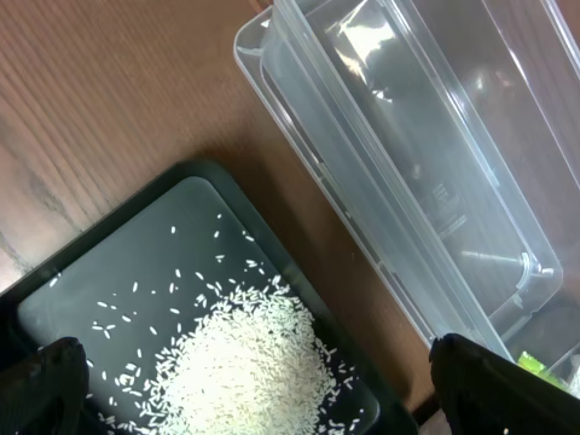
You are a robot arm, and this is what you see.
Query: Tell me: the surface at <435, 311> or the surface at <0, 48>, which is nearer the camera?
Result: surface at <0, 48>
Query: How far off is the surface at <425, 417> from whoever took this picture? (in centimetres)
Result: 34.0
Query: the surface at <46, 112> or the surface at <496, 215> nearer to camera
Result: surface at <46, 112>
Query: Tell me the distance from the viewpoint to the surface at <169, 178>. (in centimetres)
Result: 26.3
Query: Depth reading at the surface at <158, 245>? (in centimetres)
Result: 26.8
